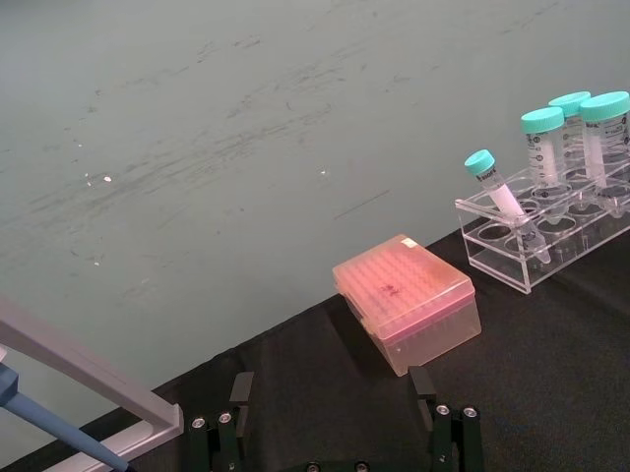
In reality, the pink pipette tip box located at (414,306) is 3.4 inches wide.
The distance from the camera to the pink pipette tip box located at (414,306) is 11.5 inches.
